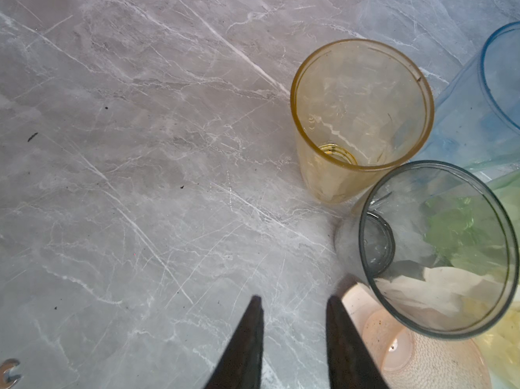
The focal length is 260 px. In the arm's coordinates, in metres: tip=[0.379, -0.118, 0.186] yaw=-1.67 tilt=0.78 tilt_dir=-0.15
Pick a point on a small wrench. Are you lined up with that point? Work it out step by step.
Small wrench: at (1, 382)
Going straight down, the gripper lands at: (285, 276)
Error right in the image ≈ -0.246 m
Error up in the image ≈ -0.078 m
Image right, in the arm's axes = (cos(yaw), sin(yaw)) = (cos(-1.67), sin(-1.67)) = (-0.099, -0.995)
Image up, in the arm's axes = (-sin(yaw), cos(yaw)) = (0.995, -0.099)
Move = error right * image right + error up * image up = -0.246 * (-0.099, -0.995) + (-0.078) * (0.995, -0.099) = (-0.053, 0.252) m
Target = tip + move = (0.379, -0.118) + (-0.053, 0.252) = (0.326, 0.134) m
Distance to move = sqrt((-0.053)^2 + 0.252^2) = 0.258 m
Lined up (within 0.02 m)? 0.258 >= 0.02, so no
